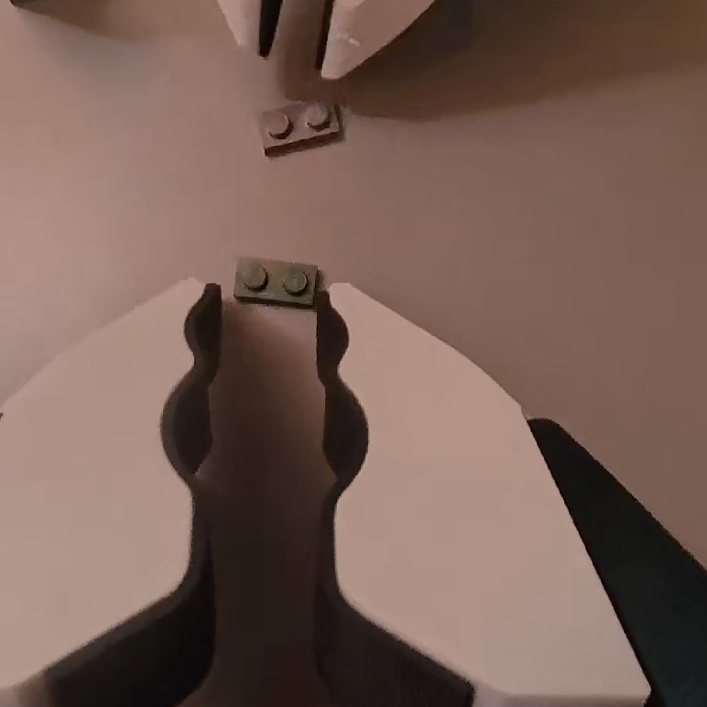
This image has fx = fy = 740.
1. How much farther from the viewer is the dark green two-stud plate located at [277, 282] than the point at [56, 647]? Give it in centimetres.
The dark green two-stud plate located at [277, 282] sits 8.4 centimetres further back.
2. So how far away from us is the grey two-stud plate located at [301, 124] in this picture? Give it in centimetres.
The camera is 15.1 centimetres from the grey two-stud plate located at [301, 124].
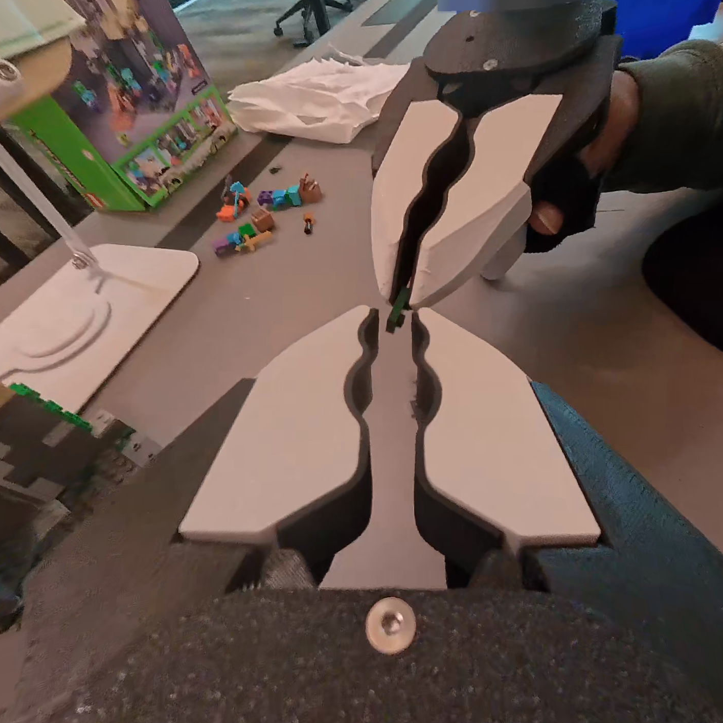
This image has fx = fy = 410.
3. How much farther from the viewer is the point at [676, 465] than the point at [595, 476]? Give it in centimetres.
The point at [676, 465] sits 13.0 centimetres further back.
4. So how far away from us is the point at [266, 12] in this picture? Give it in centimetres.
The camera is 367.7 centimetres from the point at [266, 12].
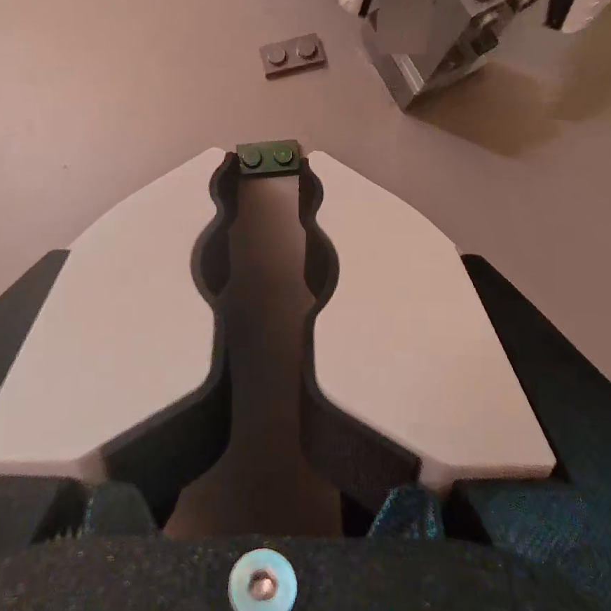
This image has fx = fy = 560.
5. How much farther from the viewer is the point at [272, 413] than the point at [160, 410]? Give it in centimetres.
The point at [272, 413] sits 7.6 centimetres further back.
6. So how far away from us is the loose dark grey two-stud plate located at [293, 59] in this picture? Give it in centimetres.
The camera is 14.0 centimetres from the loose dark grey two-stud plate located at [293, 59].
